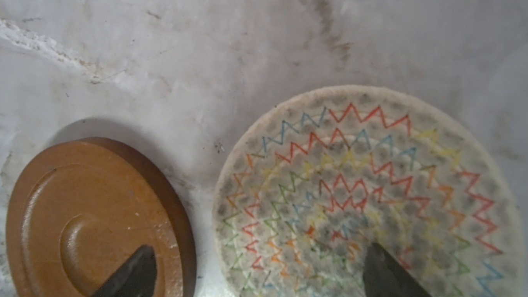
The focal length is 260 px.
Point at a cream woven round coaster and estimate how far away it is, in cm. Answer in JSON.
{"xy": [354, 167], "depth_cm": 9.5}
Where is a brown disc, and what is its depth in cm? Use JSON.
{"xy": [93, 203], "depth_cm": 12.5}
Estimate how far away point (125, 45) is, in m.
0.13
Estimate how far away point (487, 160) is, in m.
0.09
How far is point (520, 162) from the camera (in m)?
0.09
